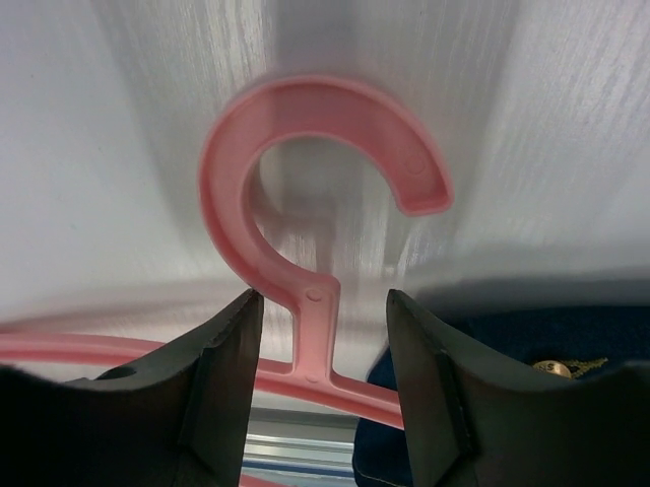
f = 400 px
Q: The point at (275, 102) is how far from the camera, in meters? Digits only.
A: 0.108
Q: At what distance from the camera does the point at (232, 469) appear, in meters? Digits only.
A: 0.103
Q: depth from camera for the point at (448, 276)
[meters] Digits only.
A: 0.151
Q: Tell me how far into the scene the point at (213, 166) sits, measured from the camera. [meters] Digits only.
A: 0.121
